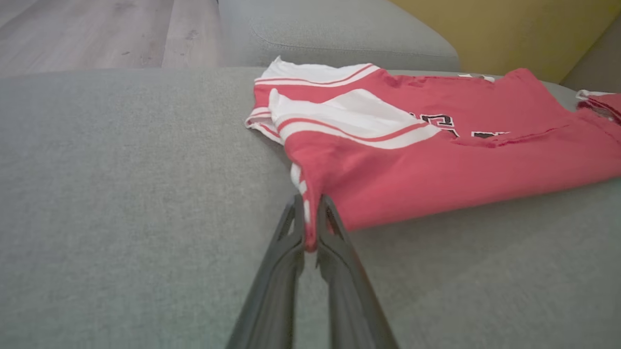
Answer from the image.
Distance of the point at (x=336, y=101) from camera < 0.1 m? No.
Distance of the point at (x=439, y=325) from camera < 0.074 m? No.
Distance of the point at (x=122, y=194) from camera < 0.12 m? No.
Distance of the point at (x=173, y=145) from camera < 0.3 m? Yes.
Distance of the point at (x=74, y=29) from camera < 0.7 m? No.
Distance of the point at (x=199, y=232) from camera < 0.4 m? Yes.
